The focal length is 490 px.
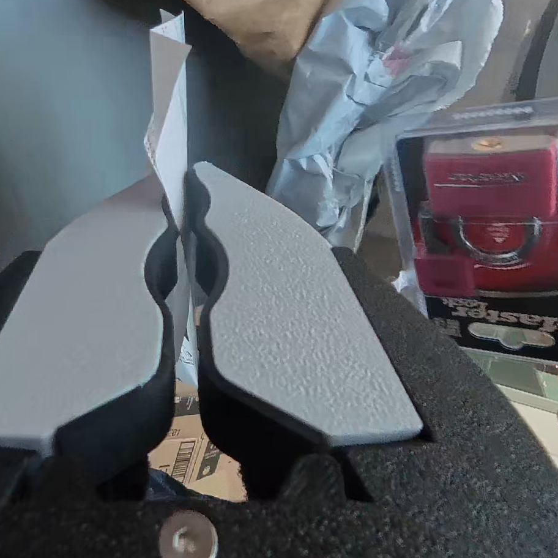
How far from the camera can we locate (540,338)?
24.1 cm

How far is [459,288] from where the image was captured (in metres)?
0.24

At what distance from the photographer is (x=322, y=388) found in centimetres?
7.5

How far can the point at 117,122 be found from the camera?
0.24 metres

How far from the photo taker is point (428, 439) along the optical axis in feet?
0.23

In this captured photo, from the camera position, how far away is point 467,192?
214 mm

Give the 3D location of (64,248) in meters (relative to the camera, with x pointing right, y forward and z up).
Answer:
(-0.042, 0.090, 0.006)

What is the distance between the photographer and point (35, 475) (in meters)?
0.06

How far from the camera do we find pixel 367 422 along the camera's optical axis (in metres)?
0.07

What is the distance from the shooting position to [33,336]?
7.4 centimetres

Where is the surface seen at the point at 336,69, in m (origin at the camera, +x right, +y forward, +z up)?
(0.031, 0.275, 0.120)
